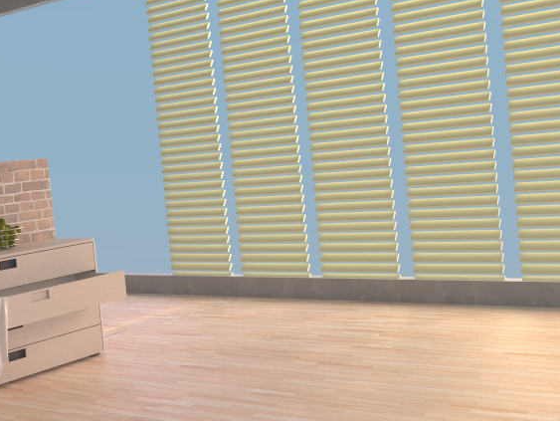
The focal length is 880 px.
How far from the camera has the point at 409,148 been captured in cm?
530

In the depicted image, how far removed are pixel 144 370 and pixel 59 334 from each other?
19.8 inches

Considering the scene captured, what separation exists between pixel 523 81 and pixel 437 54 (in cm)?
53

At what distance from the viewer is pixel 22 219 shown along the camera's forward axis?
15.4ft

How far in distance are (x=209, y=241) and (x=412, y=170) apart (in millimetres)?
1628

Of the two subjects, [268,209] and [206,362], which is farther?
[268,209]

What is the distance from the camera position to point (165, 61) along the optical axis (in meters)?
6.28

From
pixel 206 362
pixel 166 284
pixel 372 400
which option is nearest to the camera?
pixel 372 400

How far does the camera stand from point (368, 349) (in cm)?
424

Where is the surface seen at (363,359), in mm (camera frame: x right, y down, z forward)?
(374, 675, 4056)

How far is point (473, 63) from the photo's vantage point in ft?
16.5

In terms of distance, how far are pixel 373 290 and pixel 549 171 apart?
4.18 ft

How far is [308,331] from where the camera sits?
4.75 meters

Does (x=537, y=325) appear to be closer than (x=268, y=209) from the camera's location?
Yes

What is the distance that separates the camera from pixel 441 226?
17.2ft

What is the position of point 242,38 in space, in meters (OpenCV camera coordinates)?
(-0.25, -1.15, 5.88)

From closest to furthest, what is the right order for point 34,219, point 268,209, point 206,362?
point 206,362 < point 34,219 < point 268,209

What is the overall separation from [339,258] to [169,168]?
1.51 metres

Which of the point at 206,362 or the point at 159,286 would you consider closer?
the point at 206,362

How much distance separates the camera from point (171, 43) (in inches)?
245

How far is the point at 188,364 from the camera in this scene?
13.8ft

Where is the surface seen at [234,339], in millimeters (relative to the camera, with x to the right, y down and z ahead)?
(-245, 686, 4690)

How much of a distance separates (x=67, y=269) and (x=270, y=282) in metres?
1.86
